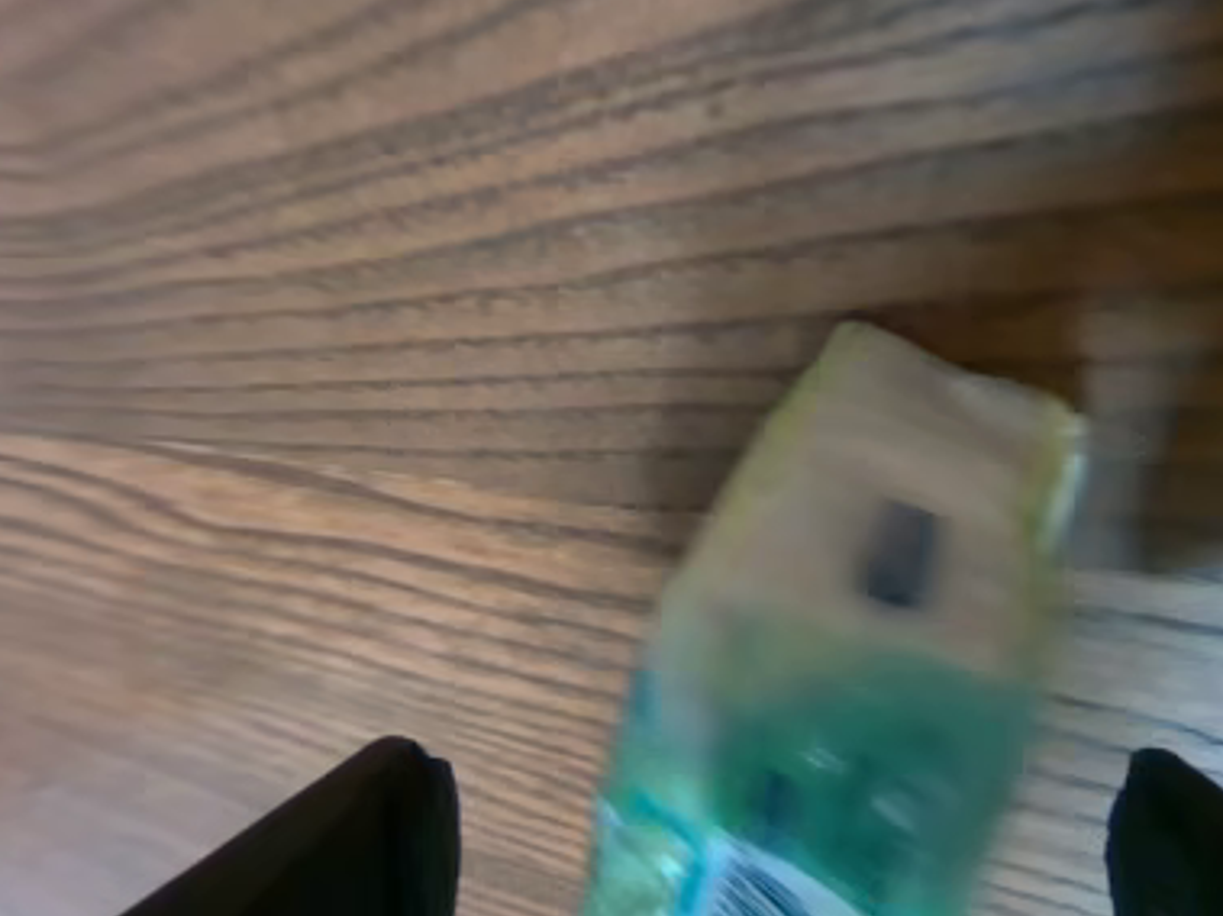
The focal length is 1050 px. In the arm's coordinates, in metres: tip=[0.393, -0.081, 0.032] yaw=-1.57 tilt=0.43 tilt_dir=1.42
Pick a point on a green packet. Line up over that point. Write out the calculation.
Green packet: at (830, 701)
Spot straight below the gripper: (758, 798)
Offset right in the image ≈ 0.005 m
Offset up in the image ≈ 0.010 m
Image right, in the arm's axes = (cos(yaw), sin(yaw)) = (cos(-1.57), sin(-1.57)) = (0.001, -1.000)
Image up, in the arm's axes = (-sin(yaw), cos(yaw)) = (1.000, 0.001)
Move = offset right × image right + offset up × image up = 0.005 × (0.001, -1.000) + 0.010 × (1.000, 0.001) = (0.010, -0.005) m
New position = tip + move = (0.393, -0.081) + (0.010, -0.005) = (0.403, -0.086) m
Distance to move = √(0.010² + (-0.005)²) = 0.011 m
Lined up to begin with (within 0.02 m)? 0.011 < 0.02, so yes
